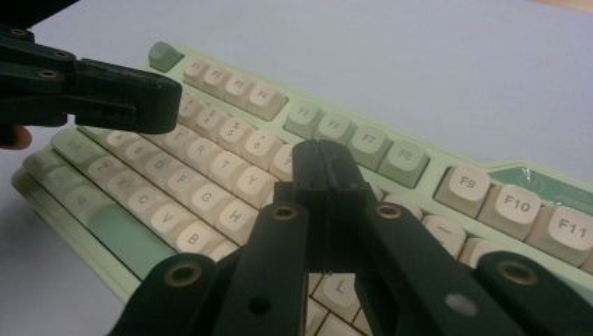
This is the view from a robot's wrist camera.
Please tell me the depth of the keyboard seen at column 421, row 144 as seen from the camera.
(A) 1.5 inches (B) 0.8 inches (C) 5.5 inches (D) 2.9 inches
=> (C) 5.5 inches
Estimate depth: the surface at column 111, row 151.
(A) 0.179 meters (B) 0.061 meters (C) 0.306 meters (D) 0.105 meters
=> (A) 0.179 meters
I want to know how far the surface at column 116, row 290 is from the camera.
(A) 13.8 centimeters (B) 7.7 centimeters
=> (A) 13.8 centimeters
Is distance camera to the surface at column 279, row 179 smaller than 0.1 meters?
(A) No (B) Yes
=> (A) No
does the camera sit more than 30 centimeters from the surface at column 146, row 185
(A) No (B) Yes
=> (A) No
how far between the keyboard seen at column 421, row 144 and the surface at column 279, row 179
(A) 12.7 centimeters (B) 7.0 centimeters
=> (B) 7.0 centimeters
